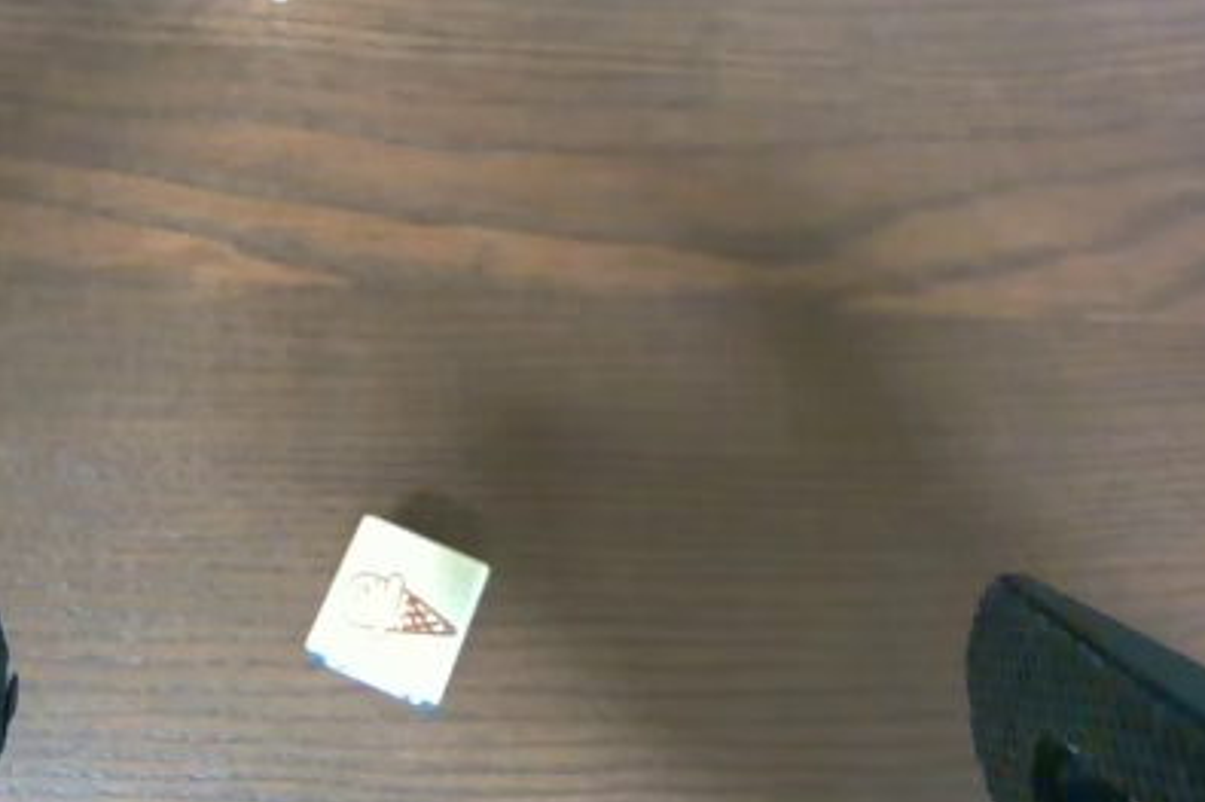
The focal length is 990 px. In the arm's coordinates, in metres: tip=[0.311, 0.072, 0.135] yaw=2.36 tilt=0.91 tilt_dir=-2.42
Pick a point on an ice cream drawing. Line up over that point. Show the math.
Ice cream drawing: at (382, 608)
Going straight down, the gripper lands at: (421, 747)
Gap right in the image ~ -0.010 m
Gap up in the image ~ 0.025 m
Image right, in the arm's axes = (cos(yaw), sin(yaw)) = (cos(2.36), sin(2.36)) = (-0.710, 0.704)
Image up, in the arm's axes = (-sin(yaw), cos(yaw)) = (-0.704, -0.710)
Move = gap right * image right + gap up * image up = -0.010 * (-0.710, 0.704) + 0.025 * (-0.704, -0.710) = (-0.011, -0.025) m
Target = tip + move = (0.311, 0.072) + (-0.011, -0.025) = (0.300, 0.047) m
Length of the move = sqrt((-0.011)**2 + (-0.025)**2) = 0.027 m
Already lined up (within 0.02 m)? 0.027 >= 0.02, so no
